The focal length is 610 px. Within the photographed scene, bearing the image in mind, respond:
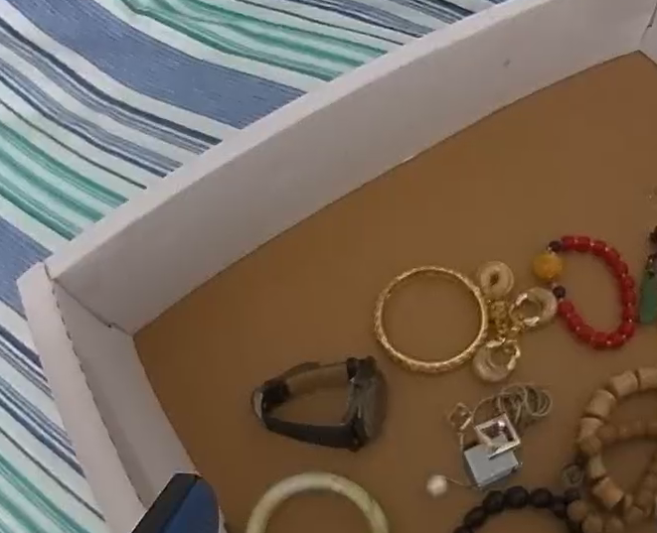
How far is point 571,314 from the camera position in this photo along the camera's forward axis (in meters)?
0.337

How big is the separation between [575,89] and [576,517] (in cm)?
30.7

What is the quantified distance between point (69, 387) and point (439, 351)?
20.3 centimetres

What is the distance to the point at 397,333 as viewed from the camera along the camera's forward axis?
13.97 inches

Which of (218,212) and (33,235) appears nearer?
(218,212)

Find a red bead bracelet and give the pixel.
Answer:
(598,291)

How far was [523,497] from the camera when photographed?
0.292 m

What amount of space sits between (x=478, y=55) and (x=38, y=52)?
14.94 inches

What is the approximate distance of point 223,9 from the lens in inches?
20.21

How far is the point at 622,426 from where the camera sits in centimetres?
29.5

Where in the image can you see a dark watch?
(328, 405)

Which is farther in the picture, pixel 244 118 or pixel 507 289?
pixel 244 118

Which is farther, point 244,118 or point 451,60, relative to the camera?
point 244,118

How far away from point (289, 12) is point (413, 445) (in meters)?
0.371

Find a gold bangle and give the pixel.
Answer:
(432, 321)

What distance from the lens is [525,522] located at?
0.956 ft

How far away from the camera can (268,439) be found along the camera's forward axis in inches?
13.31

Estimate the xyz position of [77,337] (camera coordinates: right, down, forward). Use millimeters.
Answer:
(-127, 33, 289)

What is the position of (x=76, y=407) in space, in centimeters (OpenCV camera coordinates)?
(-11.8, 6.2, 26.1)

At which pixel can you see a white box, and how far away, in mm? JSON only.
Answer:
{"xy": [84, 355], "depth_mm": 284}

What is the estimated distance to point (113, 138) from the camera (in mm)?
475
